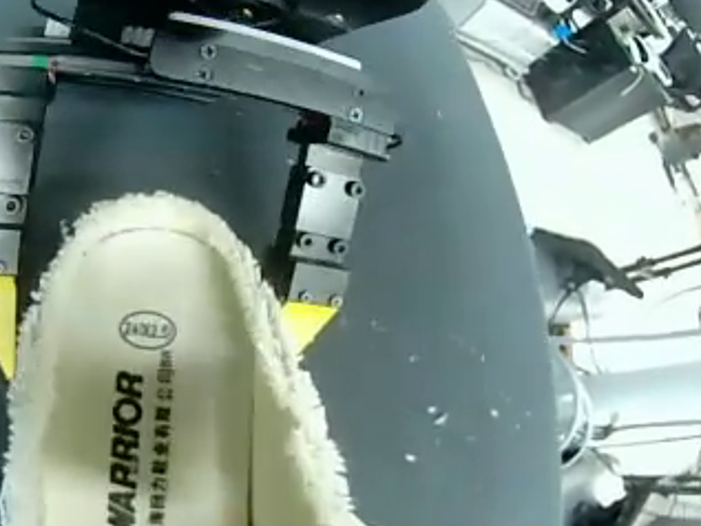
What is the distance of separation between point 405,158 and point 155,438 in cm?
20.0

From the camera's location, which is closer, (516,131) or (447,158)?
(447,158)

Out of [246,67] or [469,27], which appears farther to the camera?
[469,27]

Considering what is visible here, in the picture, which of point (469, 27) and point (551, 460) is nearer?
point (551, 460)

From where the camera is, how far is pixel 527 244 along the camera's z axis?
11.92 inches

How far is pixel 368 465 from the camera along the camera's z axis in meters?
0.18

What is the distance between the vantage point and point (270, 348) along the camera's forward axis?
0.427 feet

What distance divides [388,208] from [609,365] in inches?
42.41

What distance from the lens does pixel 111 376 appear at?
119mm

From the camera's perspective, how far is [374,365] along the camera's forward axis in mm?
202

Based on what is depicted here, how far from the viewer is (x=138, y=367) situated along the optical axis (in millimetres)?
123

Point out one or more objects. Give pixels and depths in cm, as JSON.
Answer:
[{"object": "fleece insole", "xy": [155, 427], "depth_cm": 12.1}]

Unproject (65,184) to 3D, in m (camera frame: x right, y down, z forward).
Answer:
(-0.107, -0.036, 0.157)

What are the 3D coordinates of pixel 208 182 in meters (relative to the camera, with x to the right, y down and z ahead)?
(-0.057, -0.036, 0.190)

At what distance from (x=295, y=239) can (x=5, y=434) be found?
117mm

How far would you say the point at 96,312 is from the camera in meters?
0.12

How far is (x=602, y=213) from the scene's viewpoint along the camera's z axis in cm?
215.0

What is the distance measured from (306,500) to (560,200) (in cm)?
205.1
